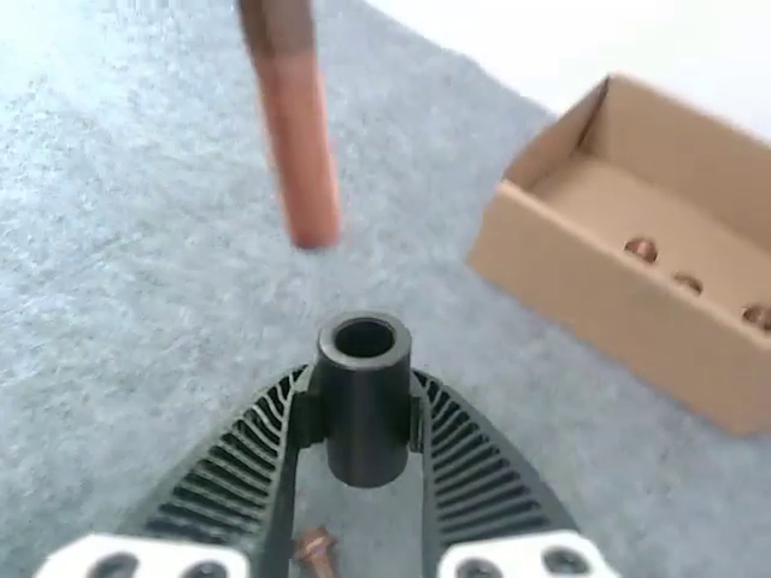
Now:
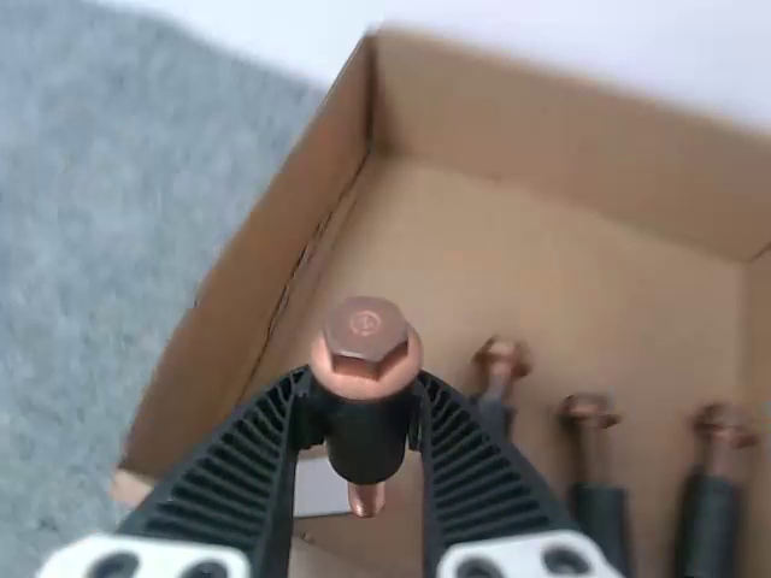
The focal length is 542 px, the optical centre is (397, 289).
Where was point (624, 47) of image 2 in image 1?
[749, 122]
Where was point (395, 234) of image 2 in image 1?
[589, 189]
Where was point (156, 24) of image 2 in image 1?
[467, 61]
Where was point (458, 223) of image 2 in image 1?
[626, 196]
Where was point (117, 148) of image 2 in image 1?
[444, 108]
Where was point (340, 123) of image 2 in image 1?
[584, 117]
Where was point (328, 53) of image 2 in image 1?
[567, 97]
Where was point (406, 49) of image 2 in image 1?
[628, 93]
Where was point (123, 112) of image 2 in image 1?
[448, 94]
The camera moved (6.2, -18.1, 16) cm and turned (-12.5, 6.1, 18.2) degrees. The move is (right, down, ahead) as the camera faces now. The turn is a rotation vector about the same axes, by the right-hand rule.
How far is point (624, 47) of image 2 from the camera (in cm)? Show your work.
In image 1: (749, 122)
Lens distortion: small
Without the rotation = (749, 122) rotated by (12.5, -6.1, -18.2) degrees = (617, -106)
Disparity in y = -106 - 47 = -153 px
Pixels from centre = -106 - 289 = -395 px
Depth = (focal length * move down - pixels from centre * move ahead) / disparity = (542 * (-18.1) - (-395) * 16) / (-153) = (-9810.2 - (-6320)) / (-153) = -3490.2 / (-153) = 22.8 cm
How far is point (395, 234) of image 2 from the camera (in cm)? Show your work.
In image 1: (589, 189)
Lens distortion: small
Without the rotation = (589, 189) rotated by (12.5, -6.1, -18.2) degrees = (478, 16)
Disparity in y = 16 - 234 = -218 px
Pixels from centre = 16 - 289 = -273 px
Depth = (focal length * move down - pixels from centre * move ahead) / disparity = (542 * (-18.1) - (-273) * 16) / (-218) = (-9810.2 - (-4368)) / (-218) = -5442.2 / (-218) = 25.0 cm
